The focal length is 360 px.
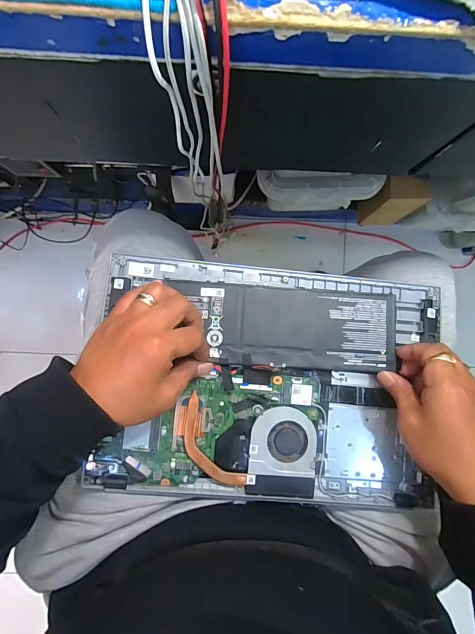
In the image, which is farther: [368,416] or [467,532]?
[368,416]

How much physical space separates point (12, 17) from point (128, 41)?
68 millimetres

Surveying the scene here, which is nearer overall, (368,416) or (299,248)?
(368,416)

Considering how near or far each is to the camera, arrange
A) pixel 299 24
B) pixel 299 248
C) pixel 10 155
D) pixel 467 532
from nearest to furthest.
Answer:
pixel 299 24
pixel 467 532
pixel 10 155
pixel 299 248

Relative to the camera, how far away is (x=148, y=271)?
15.08 inches

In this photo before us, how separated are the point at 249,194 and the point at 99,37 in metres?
0.67

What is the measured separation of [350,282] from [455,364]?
5.10 inches

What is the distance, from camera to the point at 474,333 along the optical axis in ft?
4.01

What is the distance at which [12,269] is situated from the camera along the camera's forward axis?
1.06m

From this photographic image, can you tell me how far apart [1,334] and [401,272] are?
115.9 centimetres

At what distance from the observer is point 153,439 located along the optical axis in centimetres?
36.5

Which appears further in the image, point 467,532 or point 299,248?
point 299,248

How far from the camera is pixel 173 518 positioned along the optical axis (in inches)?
14.09

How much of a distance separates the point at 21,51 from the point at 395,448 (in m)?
0.47

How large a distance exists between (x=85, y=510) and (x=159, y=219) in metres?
0.32

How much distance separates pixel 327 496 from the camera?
37.4 cm

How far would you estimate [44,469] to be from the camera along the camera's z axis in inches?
10.80

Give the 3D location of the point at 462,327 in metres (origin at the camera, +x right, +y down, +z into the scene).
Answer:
(0.786, 0.037, 1.249)

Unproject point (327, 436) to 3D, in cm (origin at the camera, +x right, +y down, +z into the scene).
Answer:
(9.6, 12.8, 38.1)

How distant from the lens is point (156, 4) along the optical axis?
0.686 ft

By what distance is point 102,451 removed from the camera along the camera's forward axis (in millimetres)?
361

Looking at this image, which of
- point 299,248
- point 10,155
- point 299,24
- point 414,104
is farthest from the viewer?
point 299,248

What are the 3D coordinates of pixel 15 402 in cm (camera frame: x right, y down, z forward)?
(-16.8, 6.5, 27.1)
